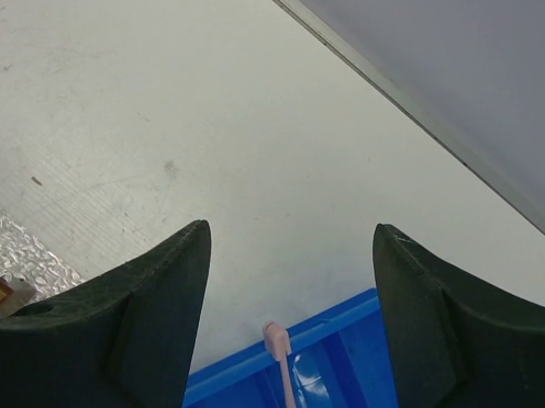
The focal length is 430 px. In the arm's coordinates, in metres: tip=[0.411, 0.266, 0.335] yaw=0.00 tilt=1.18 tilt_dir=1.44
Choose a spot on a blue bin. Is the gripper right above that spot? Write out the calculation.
Blue bin: pixel (351, 360)
Spot straight below the gripper: (194, 280)
Error right in the picture ≈ 0.158 m
Error up in the picture ≈ -0.078 m
Picture right, in the arm's axes = (cos(yaw), sin(yaw)) = (cos(0.00), sin(0.00)) = (1.000, 0.000)
Picture up, in the arm's axes = (-sin(yaw), cos(yaw)) = (0.000, 1.000)
Move = error right × picture right + error up × picture up = 0.158 × (1.000, 0.000) + (-0.078) × (0.000, 1.000) = (0.158, -0.078) m
Goal = tip + move = (0.411, 0.266) + (0.158, -0.078) = (0.569, 0.188) m
Length of the move = √(0.158² + (-0.078)²) = 0.176 m
Lined up (within 0.02 m)? 0.176 ≥ 0.02, so no
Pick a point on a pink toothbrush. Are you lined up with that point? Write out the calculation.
Pink toothbrush: pixel (282, 365)
Spot straight below the gripper: (194, 280)
Error right in the picture ≈ 0.072 m
Error up in the picture ≈ -0.075 m
Picture right, in the arm's axes = (cos(yaw), sin(yaw)) = (cos(0.00), sin(0.00)) = (1.000, 0.000)
Picture up, in the arm's axes = (-sin(yaw), cos(yaw)) = (0.000, 1.000)
Move = error right × picture right + error up × picture up = 0.072 × (1.000, 0.000) + (-0.075) × (0.000, 1.000) = (0.072, -0.075) m
Goal = tip + move = (0.411, 0.266) + (0.072, -0.075) = (0.483, 0.191) m
Length of the move = √(0.072² + (-0.075)²) = 0.104 m
Lined up (within 0.02 m)? 0.104 ≥ 0.02, so no
